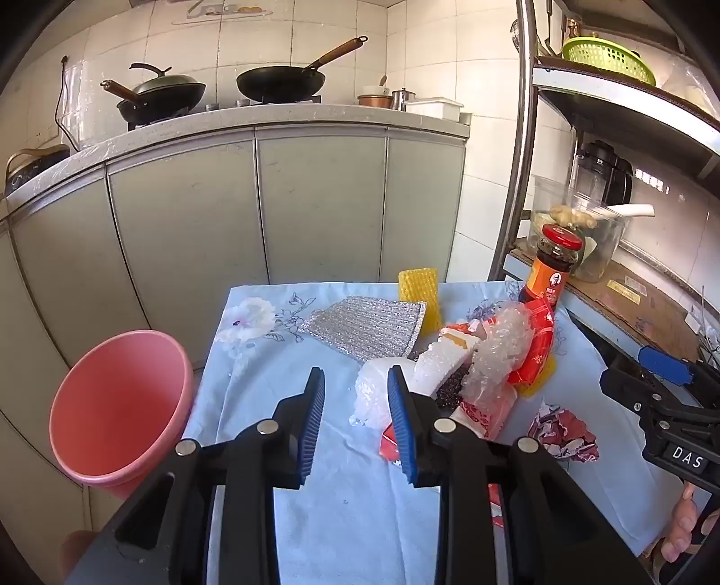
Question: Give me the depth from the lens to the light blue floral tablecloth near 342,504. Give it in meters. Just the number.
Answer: 0.166

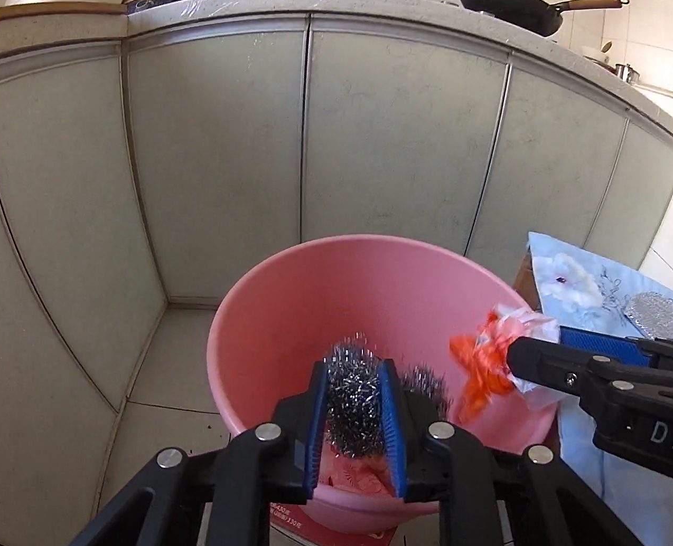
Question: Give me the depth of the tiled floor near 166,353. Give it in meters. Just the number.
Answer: 0.723

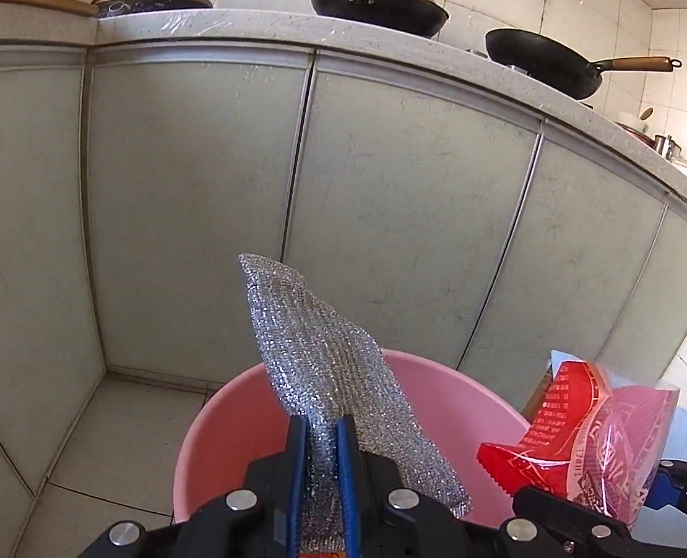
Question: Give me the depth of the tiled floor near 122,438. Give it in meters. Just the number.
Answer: 0.623

